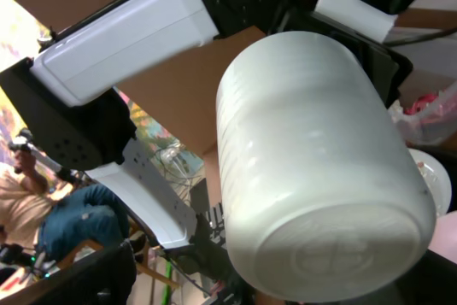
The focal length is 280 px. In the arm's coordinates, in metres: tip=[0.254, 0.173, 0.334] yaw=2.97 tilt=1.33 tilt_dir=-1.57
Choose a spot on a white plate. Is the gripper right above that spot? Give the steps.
White plate: at (434, 173)
Going straight down, the gripper lands: below the picture
Error right in the picture: about 0.091 m
Error up in the picture: about 0.258 m
Picture right, in the arm's axes = (cos(yaw), sin(yaw)) = (cos(2.97), sin(2.97)) = (-0.985, 0.171)
Picture up, in the arm's axes = (-sin(yaw), cos(yaw)) = (-0.171, -0.985)
Move = error right * picture right + error up * picture up = 0.091 * (-0.985, 0.171) + 0.258 * (-0.171, -0.985) = (-0.134, -0.239) m
New position = tip + move = (0.254, 0.173) + (-0.134, -0.239) = (0.120, -0.066) m
Length of the move = sqrt((-0.134)^2 + (-0.239)^2) = 0.274 m
Lined up (within 0.02 m)? 0.274 >= 0.02, so no
